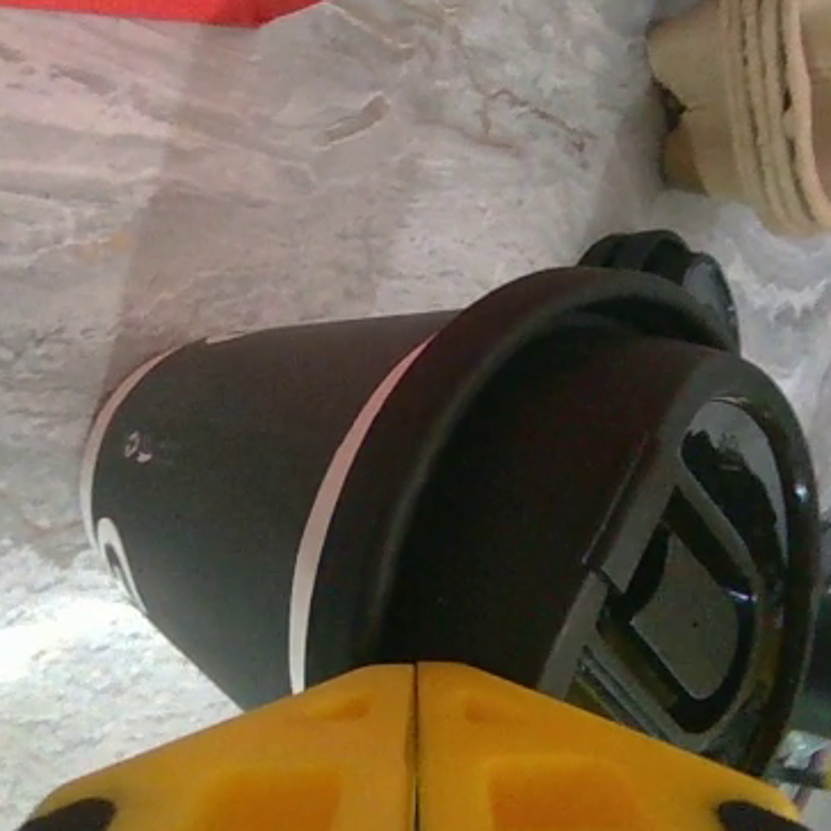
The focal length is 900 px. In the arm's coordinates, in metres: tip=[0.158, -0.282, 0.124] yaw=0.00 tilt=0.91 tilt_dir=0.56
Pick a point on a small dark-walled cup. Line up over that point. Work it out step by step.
Small dark-walled cup: pixel (231, 489)
Going straight down, the gripper lands at: (248, 653)
Error right in the picture ≈ 0.005 m
Error up in the picture ≈ 0.019 m
Picture right, in the arm's axes = (cos(yaw), sin(yaw)) = (cos(0.00), sin(0.00)) = (1.000, 0.000)
Picture up, in the arm's axes = (-sin(yaw), cos(yaw)) = (0.000, 1.000)
Move = error right × picture right + error up × picture up = 0.005 × (1.000, 0.000) + 0.019 × (0.000, 1.000) = (0.005, 0.019) m
New position = tip + move = (0.158, -0.282) + (0.005, 0.019) = (0.163, -0.263) m
Distance to move = √(0.005² + 0.019²) = 0.01965 m
Lined up to begin with (within 0.02 m)? 0.01965 < 0.02, so yes
